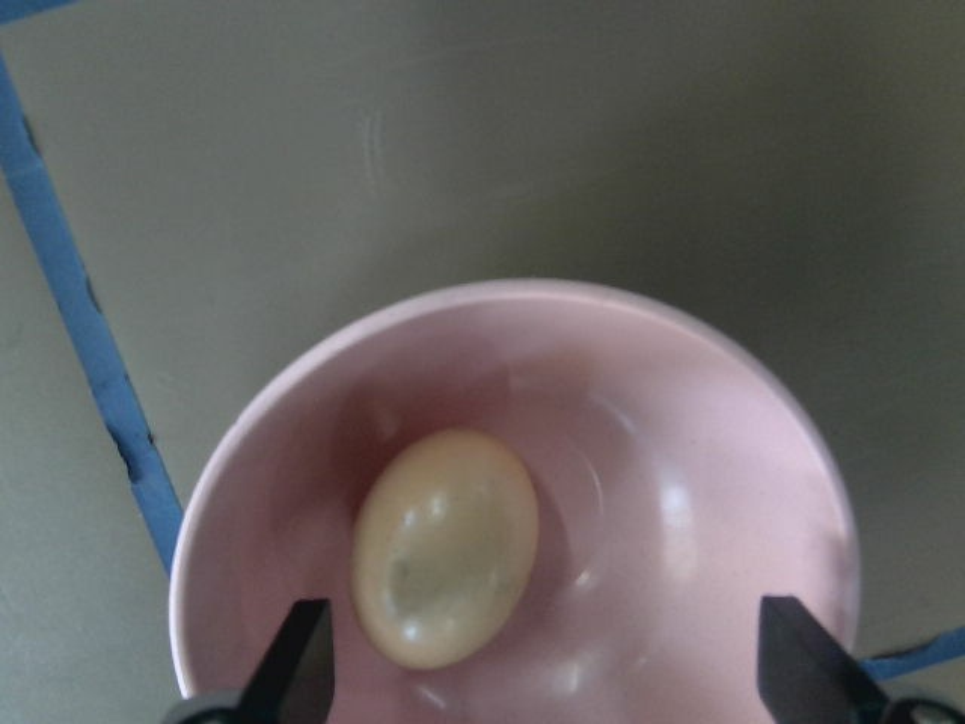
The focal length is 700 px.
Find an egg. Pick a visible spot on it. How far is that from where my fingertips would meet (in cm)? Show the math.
Where the fingertips would meet: at (540, 614), depth: about 16.0 cm
Egg: at (447, 527), depth: about 15.6 cm
Ahead = object depth - fingertip depth = 15.6 - 16.0 = -0.4 cm
Right of the fingertips: about -2.1 cm
Down from the fingertips: about -2.1 cm
Total distance = sqrt(ahead^2 + right^2 + down^2) = sqrt((-0.4)^2 + (-2.1)^2 + (-2.1)^2) = 3.0 cm
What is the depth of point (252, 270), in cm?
17.4
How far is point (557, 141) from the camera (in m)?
0.174
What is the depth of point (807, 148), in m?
0.178
